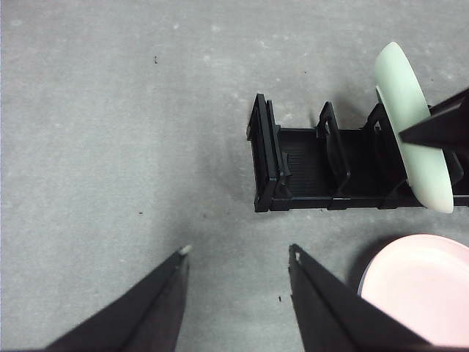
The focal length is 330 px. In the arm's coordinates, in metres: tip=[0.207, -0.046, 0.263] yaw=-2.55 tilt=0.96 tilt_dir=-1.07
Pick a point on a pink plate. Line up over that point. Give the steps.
Pink plate: pixel (425, 287)
Going straight down, the gripper lands at: (209, 347)
Offset right in the picture ≈ 0.243 m
Offset up in the picture ≈ 0.063 m
Picture right, in the arm's axes = (cos(yaw), sin(yaw)) = (cos(-2.55), sin(-2.55)) = (-0.830, -0.558)
Picture up, in the arm's axes = (-sin(yaw), cos(yaw)) = (0.558, -0.830)
Move = offset right × picture right + offset up × picture up = 0.243 × (-0.830, -0.558) + 0.063 × (0.558, -0.830) = (-0.167, -0.188) m
Goal = tip + move = (0.207, -0.046) + (-0.167, -0.188) = (0.040, -0.234) m
Length of the move = √((-0.167)² + (-0.188)²) = 0.251 m
Lined up to begin with (within 0.02 m)? 0.251 ≥ 0.02, so no
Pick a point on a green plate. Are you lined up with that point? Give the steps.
Green plate: pixel (403, 91)
Going straight down, the gripper lands at: (209, 347)
Offset right in the picture ≈ 0.159 m
Offset up in the picture ≈ 0.188 m
Picture right, in the arm's axes = (cos(yaw), sin(yaw)) = (cos(-2.55), sin(-2.55)) = (-0.830, -0.558)
Picture up, in the arm's axes = (-sin(yaw), cos(yaw)) = (0.558, -0.830)
Move = offset right × picture right + offset up × picture up = 0.159 × (-0.830, -0.558) + 0.188 × (0.558, -0.830) = (-0.027, -0.245) m
Goal = tip + move = (0.207, -0.046) + (-0.027, -0.245) = (0.180, -0.291) m
Length of the move = √((-0.027)² + (-0.245)²) = 0.246 m
Lined up (within 0.02 m)? 0.246 ≥ 0.02, so no
